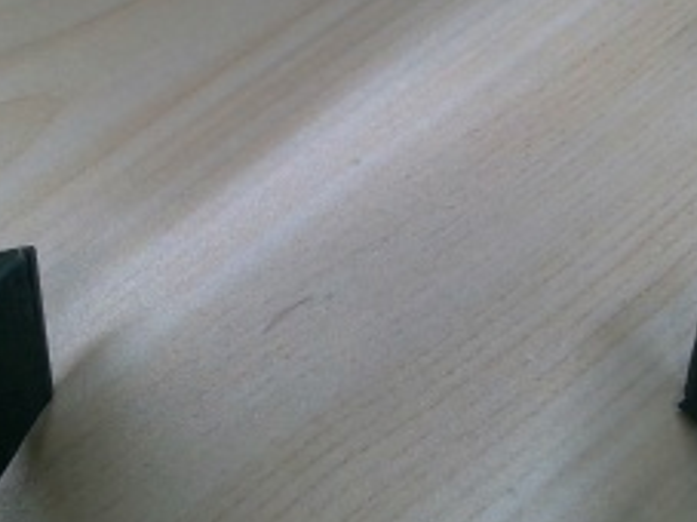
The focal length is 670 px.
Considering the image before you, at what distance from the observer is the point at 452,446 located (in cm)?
9.7

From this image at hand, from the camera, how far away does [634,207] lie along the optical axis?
4.47 inches

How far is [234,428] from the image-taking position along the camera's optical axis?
0.097 metres

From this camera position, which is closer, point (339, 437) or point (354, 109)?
point (339, 437)

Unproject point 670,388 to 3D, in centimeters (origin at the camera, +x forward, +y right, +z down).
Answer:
(10.2, 4.7, 1.9)

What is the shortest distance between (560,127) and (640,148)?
14 mm

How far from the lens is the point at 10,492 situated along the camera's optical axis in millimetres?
92

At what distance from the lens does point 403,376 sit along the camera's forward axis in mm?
101

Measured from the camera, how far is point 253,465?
95mm

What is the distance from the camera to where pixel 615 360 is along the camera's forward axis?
0.103m

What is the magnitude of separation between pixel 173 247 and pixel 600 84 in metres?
0.082

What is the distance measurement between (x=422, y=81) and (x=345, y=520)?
77mm

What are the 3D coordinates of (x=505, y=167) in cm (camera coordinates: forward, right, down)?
(11.6, 2.7, -1.6)

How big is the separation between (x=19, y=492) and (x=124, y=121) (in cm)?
6.4

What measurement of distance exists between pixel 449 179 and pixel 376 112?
0.019 m

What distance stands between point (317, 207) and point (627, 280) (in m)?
0.051

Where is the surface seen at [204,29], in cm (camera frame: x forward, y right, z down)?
(12.7, -2.8, -4.5)

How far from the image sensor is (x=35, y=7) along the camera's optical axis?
0.422ft

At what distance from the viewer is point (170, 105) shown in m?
0.120

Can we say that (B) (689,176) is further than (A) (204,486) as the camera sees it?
Yes
